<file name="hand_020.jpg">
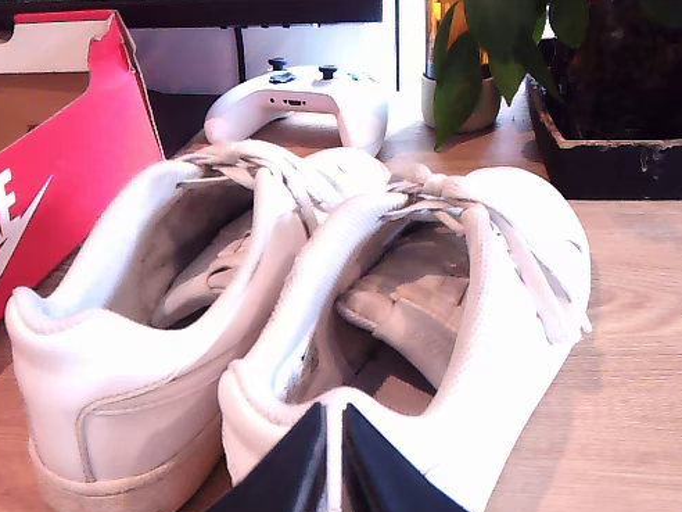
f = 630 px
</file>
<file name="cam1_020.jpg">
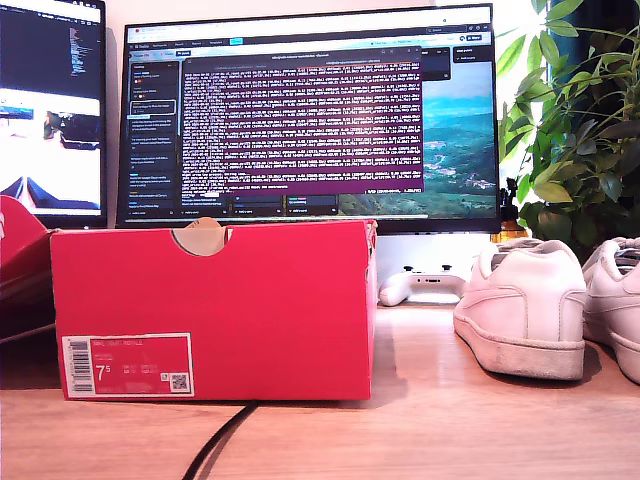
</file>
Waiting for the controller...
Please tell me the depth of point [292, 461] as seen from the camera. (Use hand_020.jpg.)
about 10.0 centimetres
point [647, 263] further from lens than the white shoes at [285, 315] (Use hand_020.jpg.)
yes
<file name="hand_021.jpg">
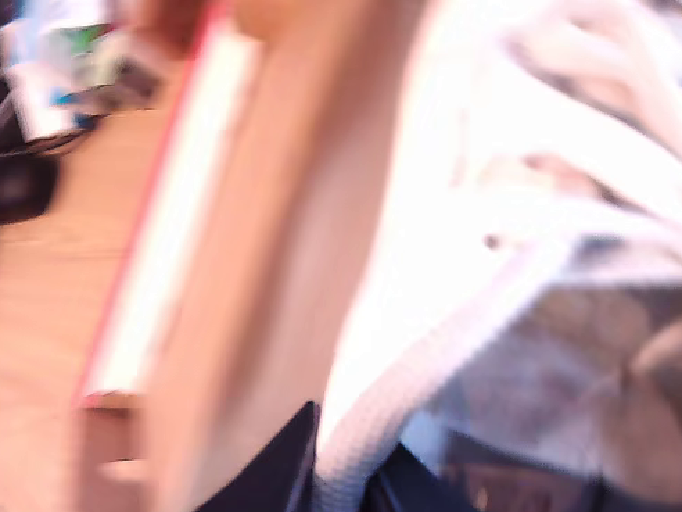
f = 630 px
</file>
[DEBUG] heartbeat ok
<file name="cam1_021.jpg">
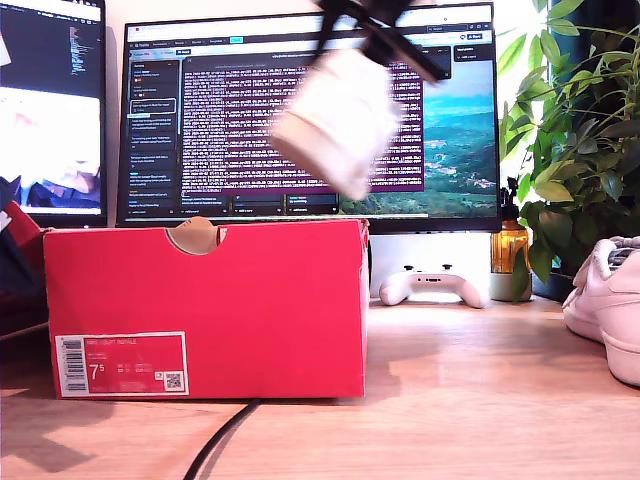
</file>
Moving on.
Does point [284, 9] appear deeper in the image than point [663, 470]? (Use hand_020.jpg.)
yes
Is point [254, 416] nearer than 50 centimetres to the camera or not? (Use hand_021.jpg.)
yes
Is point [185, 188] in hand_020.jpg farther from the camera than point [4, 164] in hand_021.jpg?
no
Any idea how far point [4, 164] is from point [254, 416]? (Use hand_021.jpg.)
about 47.0 centimetres
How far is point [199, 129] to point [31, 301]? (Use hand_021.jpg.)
about 27.7 centimetres
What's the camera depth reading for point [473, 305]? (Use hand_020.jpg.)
about 21.5 centimetres
